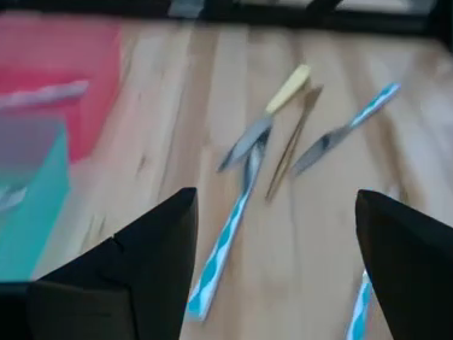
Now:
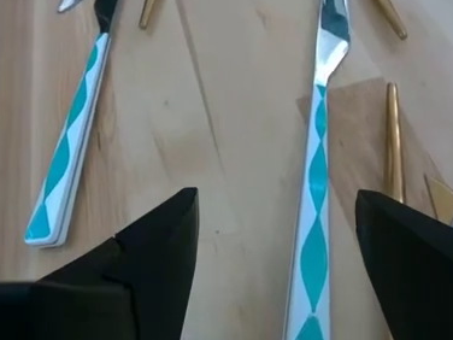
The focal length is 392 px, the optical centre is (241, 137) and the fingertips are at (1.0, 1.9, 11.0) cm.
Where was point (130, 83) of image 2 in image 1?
[254, 235]
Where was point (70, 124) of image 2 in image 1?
[218, 249]
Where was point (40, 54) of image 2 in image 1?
[202, 196]
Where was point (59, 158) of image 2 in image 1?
[209, 268]
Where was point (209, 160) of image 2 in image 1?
[292, 296]
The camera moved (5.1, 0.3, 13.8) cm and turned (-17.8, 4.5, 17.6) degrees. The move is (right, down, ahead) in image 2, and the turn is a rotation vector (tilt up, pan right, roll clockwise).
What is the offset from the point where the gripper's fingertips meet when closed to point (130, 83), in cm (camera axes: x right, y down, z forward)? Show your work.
Same point in image 1: (254, 235)
Lens distortion: small
Without the rotation = (254, 235) rotated by (17.8, -4.5, -17.6) degrees = (233, 109)
Disparity in x = 233 − 130 = 103 px
Pixels from centre = 233 − 241 = -8 px
Depth = (focal length × move right − pixels from centre × move ahead) / disparity = (392 × 5.1 − (-8) × 13.8) / 103 = (1999.2 − (-110.4)) / 103 = 2109.6 / 103 = 20.5 cm
Right of the camera = (x − centre x) × depth / focal length = (130 − 241) × 20.5 / 392 = -5.8 cm
Down from the camera = (y − centre y) × depth / focal length = (83 − 137) × 20.5 / 392 = -2.8 cm
From the fingertips = (right, down, depth) − fingertips = (-5.8, -2.8, 20.5) − (1.0, 1.9, 11.0) = (-6.8, -4.7, 9.5) cm
Between the fingers? no
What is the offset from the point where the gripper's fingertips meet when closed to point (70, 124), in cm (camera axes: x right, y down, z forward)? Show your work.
Same point in image 1: (218, 249)
Lens distortion: small
Without the rotation = (218, 249) rotated by (17.8, -4.5, -17.6) degrees = (204, 133)
Disparity in x = 204 − 70 = 134 px
Pixels from centre = 204 − 241 = -37 px
Depth = (focal length × move right − pixels from centre × move ahead) / disparity = (392 × 5.1 − (-37) × 13.8) / 134 = (1999.2 − (-510.6)) / 134 = 2509.8 / 134 = 18.7 cm
Right of the camera = (x − centre x) × depth / focal length = (70 − 241) × 18.7 / 392 = -8.2 cm
Down from the camera = (y − centre y) × depth / focal length = (124 − 137) × 18.7 / 392 = -0.6 cm
From the fingertips = (right, down, depth) − fingertips = (-8.2, -0.6, 18.7) − (1.0, 1.9, 11.0) = (-9.2, -2.5, 7.7) cm
Between the fingers? no
